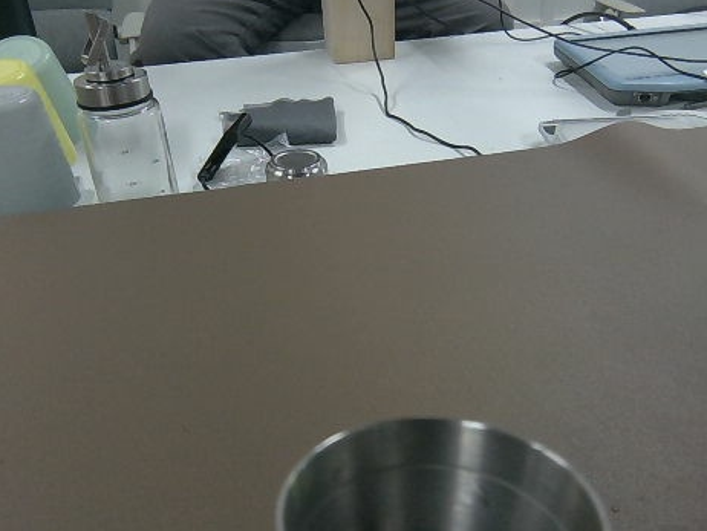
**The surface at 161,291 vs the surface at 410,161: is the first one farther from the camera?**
no

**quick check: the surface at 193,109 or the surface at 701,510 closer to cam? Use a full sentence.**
The nearer to the camera, of the surface at 193,109 and the surface at 701,510, is the surface at 701,510.

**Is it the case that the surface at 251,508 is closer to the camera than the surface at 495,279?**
yes

